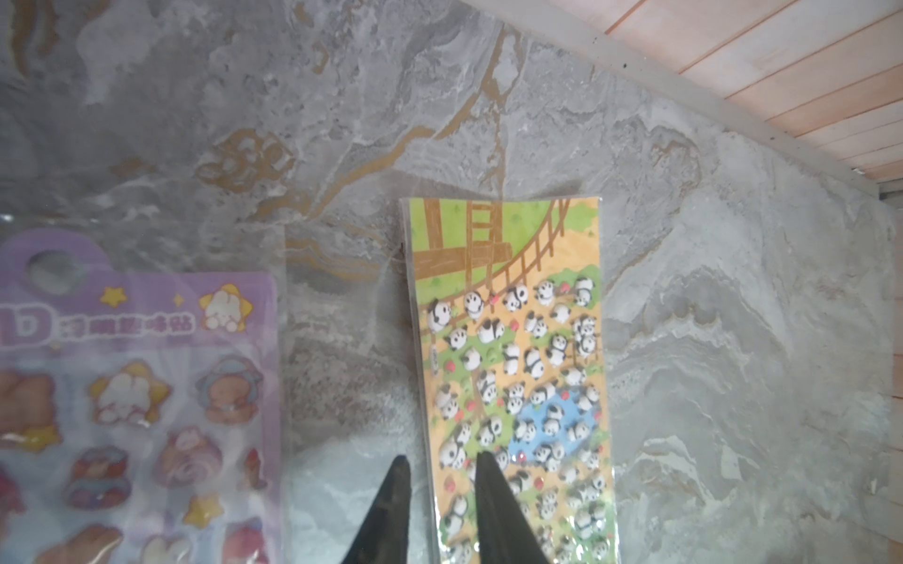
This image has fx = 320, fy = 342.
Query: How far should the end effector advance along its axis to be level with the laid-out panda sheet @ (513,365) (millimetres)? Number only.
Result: 44
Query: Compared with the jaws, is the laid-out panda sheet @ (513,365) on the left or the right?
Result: right
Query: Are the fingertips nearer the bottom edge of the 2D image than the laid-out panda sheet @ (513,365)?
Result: yes
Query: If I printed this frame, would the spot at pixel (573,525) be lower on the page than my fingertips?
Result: yes
